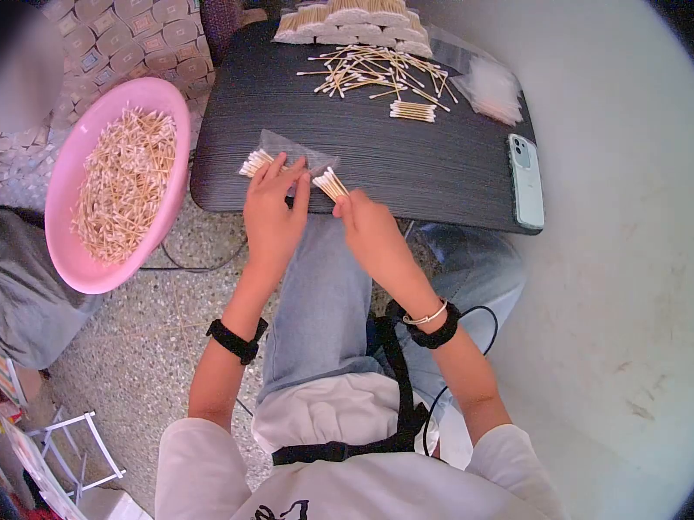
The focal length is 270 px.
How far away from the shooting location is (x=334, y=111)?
1.093 feet

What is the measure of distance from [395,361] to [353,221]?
11.44 inches

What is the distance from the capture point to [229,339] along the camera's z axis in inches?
11.12

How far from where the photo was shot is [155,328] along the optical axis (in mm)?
733

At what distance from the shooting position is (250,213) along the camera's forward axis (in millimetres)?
278

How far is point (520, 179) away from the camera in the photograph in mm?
366

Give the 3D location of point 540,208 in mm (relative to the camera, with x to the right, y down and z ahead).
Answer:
(340, -96, 373)

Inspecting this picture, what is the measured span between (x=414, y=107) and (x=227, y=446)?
0.500m

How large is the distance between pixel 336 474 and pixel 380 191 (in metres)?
0.345

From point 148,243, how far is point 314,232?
22.9cm

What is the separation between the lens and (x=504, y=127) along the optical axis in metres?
0.366

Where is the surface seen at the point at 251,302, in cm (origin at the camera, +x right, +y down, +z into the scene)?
(-10.7, 4.6, 28.2)

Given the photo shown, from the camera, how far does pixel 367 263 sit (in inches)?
10.65

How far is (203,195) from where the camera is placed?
0.320m

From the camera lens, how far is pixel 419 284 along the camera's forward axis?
0.267m

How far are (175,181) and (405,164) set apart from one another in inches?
12.02

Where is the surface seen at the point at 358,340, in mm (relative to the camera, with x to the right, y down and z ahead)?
(18, 130, 414)

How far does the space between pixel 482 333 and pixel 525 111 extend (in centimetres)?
45.0
